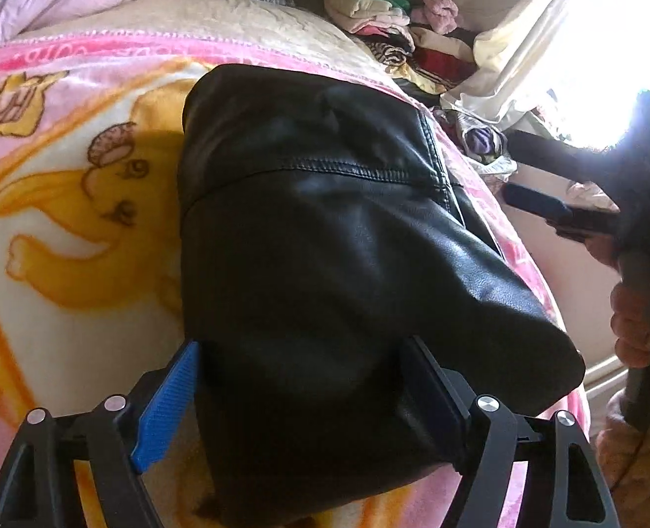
(1) How far off is the spot at <234, 435> from the spot at <134, 196> in millimetres? Answer in a sentence.
Solution: They're about 186 millimeters apart.
(2) Distance of the spot at <308, 255> from the lens in millimetres? Tell me briefly.
Solution: 125 millimeters, roughly.
(3) Relative to the camera, is the spot at <398, 144> nearer than the spot at <131, 433>? (Y/N)
Solution: N.
(4) Okay, the spot at <456, 58> versus the spot at <74, 361>: which one's closer to the camera? Tell me briefly.
Solution: The spot at <74, 361>, I think.
(5) Find the distance between the spot at <456, 58> and the spot at <398, 144>. Use millimetres. Answer in a sentence.
Solution: I'd say 1769 millimeters.
(6) The spot at <134, 196>: less than 300 millimeters from camera? (Y/N)
Solution: Y.
